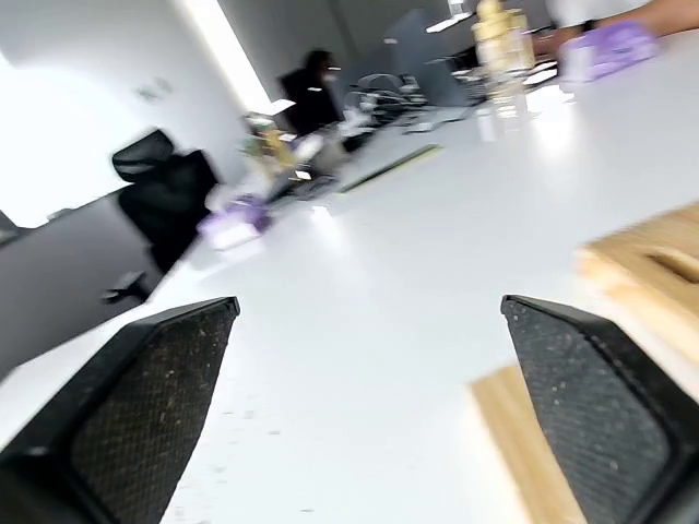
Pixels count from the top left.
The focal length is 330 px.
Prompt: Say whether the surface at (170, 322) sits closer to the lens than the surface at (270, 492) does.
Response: Yes.

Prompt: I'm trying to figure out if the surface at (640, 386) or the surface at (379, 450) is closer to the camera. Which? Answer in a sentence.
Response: Out of the surface at (640, 386) and the surface at (379, 450), closest to the camera is the surface at (640, 386).

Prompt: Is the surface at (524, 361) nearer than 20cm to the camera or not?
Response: Yes.

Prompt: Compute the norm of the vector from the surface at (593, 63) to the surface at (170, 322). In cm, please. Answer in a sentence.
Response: The distance of the surface at (593, 63) from the surface at (170, 322) is about 79.9cm.

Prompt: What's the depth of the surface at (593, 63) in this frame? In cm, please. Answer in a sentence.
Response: From the viewpoint of this photo, the surface at (593, 63) is 58.7cm away.

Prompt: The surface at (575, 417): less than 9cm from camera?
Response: Yes.

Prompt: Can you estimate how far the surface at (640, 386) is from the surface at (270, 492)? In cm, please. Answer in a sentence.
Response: The actual distance between the surface at (270, 492) and the surface at (640, 386) is close to 20.8cm.

